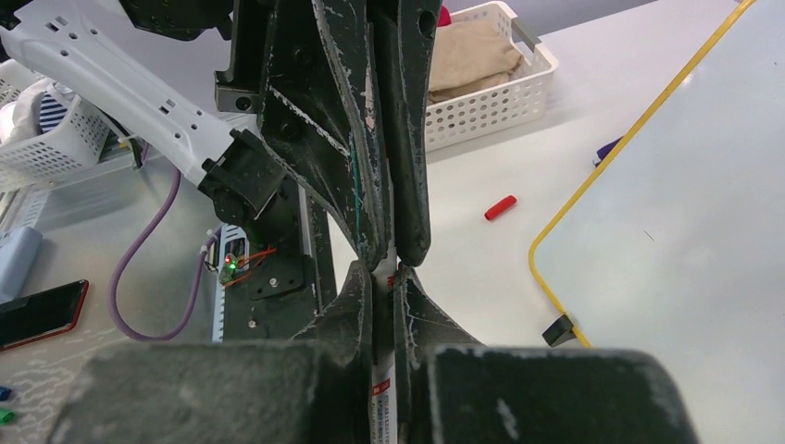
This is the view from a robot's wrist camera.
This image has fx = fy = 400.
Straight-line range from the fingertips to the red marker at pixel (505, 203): 363 mm.
